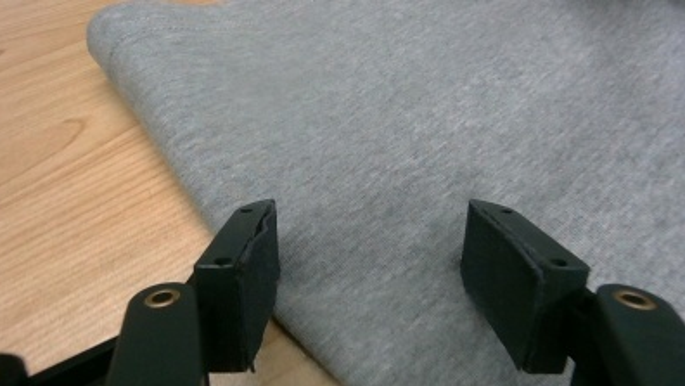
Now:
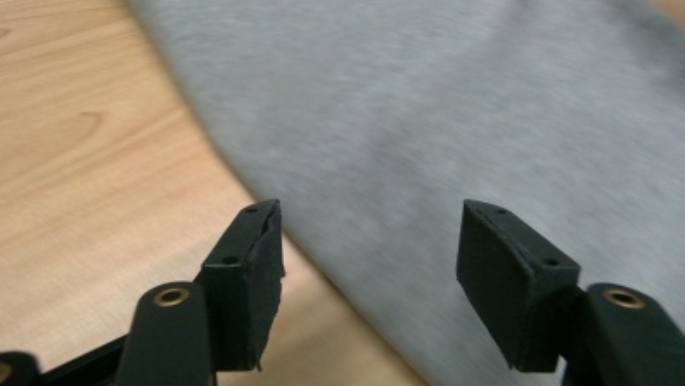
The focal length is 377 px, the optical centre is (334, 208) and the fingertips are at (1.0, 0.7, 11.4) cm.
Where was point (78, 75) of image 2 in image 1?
[65, 84]
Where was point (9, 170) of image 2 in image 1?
out of view
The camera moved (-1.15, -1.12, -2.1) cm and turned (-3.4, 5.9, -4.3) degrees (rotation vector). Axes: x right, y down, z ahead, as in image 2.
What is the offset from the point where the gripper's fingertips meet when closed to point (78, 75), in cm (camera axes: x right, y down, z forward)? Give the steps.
In image 1: (65, 84)
Lens distortion: small
Without the rotation = (65, 84) rotated by (3.4, -5.9, 4.3) degrees = (6, 23)
Disparity in x = 6 − 78 = -72 px
Pixels from centre = 6 − 334 = -328 px
Depth = (focal length × move right − pixels from centre × move ahead) / disparity = (377 × (-1.15) − (-328) × (-2.1)) / (-72) = (-433.55 − 688.8) / (-72) = -1122.35 / (-72) = 15.6 cm
Right of the camera = (x − centre x) × depth / focal length = (78 − 334) × 15.6 / 377 = -10.6 cm
Down from the camera = (y − centre y) × depth / focal length = (75 − 208) × 15.6 / 377 = -5.5 cm
From the fingertips = (right, down, depth) − fingertips = (-10.6, -5.5, 15.6) − (1.0, 0.7, 11.4) = (-11.6, -6.2, 4.2) cm
Between the fingers? no
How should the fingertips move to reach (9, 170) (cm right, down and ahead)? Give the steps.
In image 1: out of view, so can't triangulate
Depth by eye ≈ 13.4 cm
Right of the camera ≈ -11.7 cm
Down from the camera ≈ -1.4 cm
From the fingertips = (right, down, depth) − fingertips = (-11.7, -1.4, 13.4) − (1.0, 0.7, 11.4) = (-12.7, -2.1, 2.0) cm
Between the fingers? no
